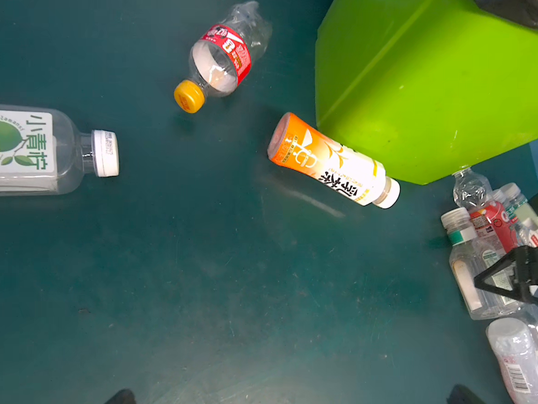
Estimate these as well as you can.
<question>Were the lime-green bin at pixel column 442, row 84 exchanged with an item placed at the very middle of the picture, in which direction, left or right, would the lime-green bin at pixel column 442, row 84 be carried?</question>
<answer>Left</answer>
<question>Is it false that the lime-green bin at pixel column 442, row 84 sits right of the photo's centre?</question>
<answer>No</answer>
